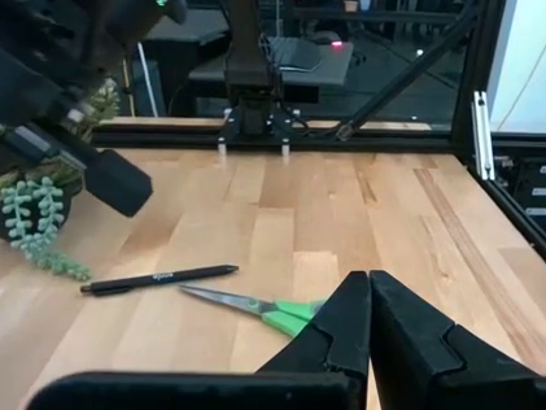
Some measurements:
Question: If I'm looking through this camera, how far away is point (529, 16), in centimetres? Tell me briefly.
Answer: It's 237.4 centimeters away.

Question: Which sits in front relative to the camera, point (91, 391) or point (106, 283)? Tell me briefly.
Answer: That's point (91, 391).

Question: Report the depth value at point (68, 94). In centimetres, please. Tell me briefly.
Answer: Approximately 23.6 centimeters.

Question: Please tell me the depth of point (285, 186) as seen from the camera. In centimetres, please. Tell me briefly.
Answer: Estimated at 61.1 centimeters.

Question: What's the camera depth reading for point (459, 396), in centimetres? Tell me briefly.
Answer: The depth is 4.5 centimeters.

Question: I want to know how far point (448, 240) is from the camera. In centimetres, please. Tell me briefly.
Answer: About 47.4 centimeters.

